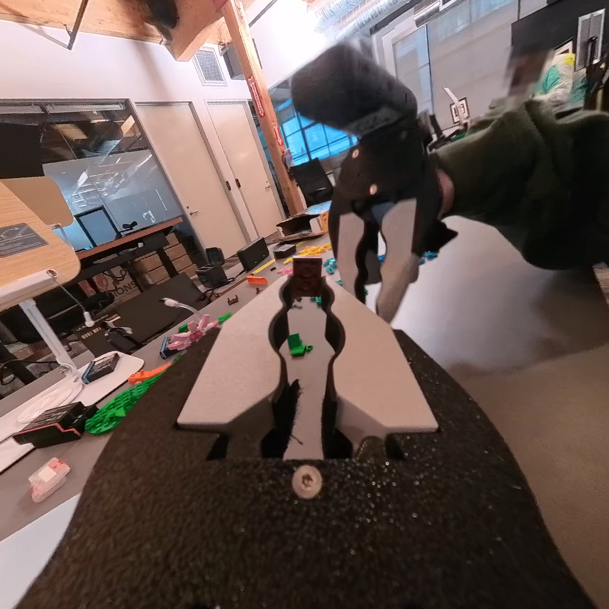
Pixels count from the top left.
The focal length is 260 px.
What's the distance to the spot at pixel 234,228 from the camera position? Report lengths in centimeters. Roughly is fine. Leave out the unit.
473

From where this photo was taken, how far away is the spot at pixel 530,309? Report lengths in centimeters. Roughly is fine. Leave out the unit.
25

what is the distance from camera to the spot at pixel 45,70 minus the distance to the spot at pixel 162,291
Report lengths in centimeters. Roughly is fine. Leave out the unit.
215

Who's farther from the camera here, the spot at pixel 309,196 or the spot at pixel 517,437?
spot at pixel 309,196

Let me know whether the spot at pixel 349,94 is farther from the camera than 8 cm. Yes or no?
Yes

Give me the direct distance from the spot at pixel 530,309 to the spot at pixel 234,228. Report lengths in centimeters. Roughly is fine. Leave out the unit.
493

